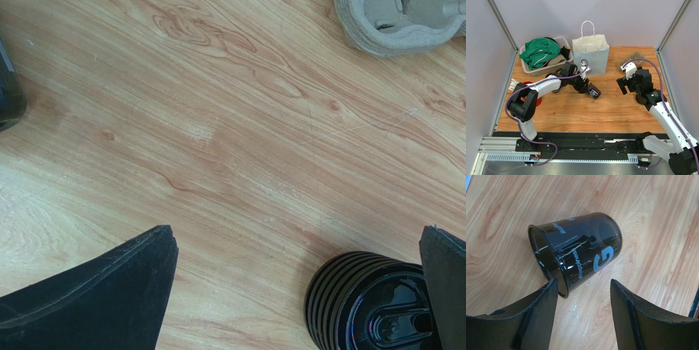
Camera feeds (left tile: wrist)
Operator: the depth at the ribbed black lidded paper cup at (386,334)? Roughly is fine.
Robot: Approximately 277 mm.
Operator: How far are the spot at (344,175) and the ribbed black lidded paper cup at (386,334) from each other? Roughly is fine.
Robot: Approximately 138 mm.
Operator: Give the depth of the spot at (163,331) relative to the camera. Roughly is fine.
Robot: Approximately 325 mm.
